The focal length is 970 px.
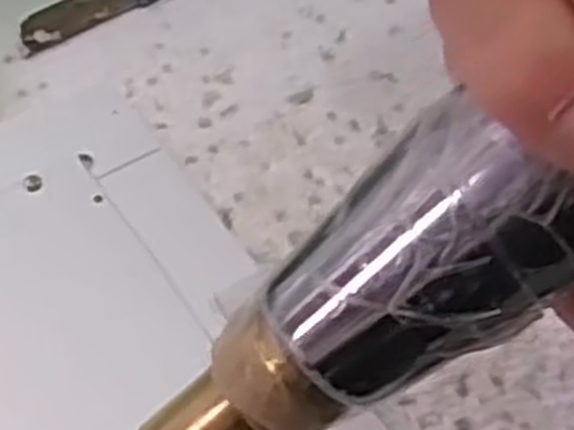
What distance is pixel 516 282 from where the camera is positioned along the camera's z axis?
0.148 meters

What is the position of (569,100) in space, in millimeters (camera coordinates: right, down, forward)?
(33, -14, 128)

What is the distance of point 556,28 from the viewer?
128 mm

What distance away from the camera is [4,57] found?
1.226 ft

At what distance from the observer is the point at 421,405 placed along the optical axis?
31.6 centimetres

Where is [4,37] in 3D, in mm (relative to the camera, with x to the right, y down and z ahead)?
(-113, -72, 378)

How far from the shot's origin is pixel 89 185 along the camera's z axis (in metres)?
0.329

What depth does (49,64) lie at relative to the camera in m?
0.375

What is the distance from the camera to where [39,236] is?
0.322 meters

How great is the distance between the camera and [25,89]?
0.368m

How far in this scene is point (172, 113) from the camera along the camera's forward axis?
36.2cm

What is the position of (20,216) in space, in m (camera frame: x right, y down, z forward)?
(-0.091, 0.000, 0.323)
